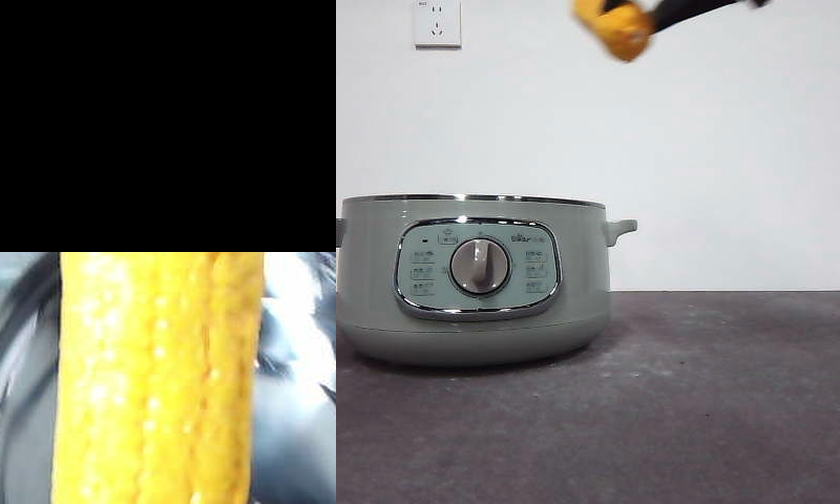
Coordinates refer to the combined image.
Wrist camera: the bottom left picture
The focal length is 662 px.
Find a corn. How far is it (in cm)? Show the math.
Position in the image: (156, 339)
Opposite edges: (60, 372), (252, 380)
Size in pixels = sqrt((252 - 60)^2 + (380 - 372)^2) = 192 px
Actual size ≈ 3.3 cm
Depth = focal length * actual size / size in pixels = 662 * 3.3 / 192 = 11.4 cm
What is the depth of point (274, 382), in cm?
37.4
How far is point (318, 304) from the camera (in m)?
0.311
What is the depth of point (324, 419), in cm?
36.3
